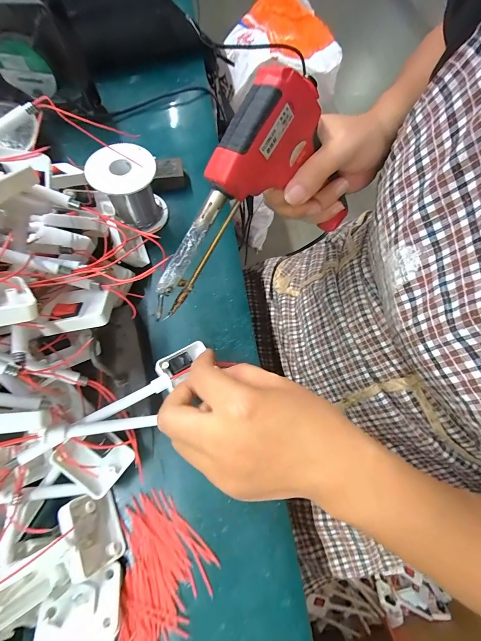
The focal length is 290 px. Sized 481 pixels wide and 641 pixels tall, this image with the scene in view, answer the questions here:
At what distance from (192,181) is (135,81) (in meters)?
0.217

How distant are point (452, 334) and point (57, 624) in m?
0.292

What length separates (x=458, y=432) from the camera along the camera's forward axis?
0.248 meters

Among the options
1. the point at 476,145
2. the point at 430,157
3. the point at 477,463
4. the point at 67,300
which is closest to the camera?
the point at 476,145

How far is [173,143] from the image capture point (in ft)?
1.286

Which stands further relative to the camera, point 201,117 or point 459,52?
point 201,117

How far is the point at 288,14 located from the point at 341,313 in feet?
3.381

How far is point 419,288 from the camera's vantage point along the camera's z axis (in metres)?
0.193

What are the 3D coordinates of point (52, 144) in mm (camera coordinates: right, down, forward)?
(-243, -228, 377)

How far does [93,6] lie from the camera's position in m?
0.415

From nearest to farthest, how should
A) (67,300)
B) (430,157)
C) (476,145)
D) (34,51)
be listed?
1. (476,145)
2. (430,157)
3. (67,300)
4. (34,51)

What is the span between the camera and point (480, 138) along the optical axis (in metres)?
0.160

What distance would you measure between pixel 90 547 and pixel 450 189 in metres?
0.331

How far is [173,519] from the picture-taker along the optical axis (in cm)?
22.3

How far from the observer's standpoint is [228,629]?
0.662 feet

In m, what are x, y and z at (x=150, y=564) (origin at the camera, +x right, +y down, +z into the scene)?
(-0.064, 0.175, 0.210)

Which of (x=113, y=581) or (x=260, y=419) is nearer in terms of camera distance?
(x=260, y=419)

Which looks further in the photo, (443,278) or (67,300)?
(67,300)

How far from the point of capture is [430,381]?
0.196m

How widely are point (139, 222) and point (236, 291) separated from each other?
133 millimetres

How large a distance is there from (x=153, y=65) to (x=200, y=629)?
2.177 feet

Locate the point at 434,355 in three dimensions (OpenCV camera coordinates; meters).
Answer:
(0.120, 0.022, 0.181)

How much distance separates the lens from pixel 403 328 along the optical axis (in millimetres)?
201
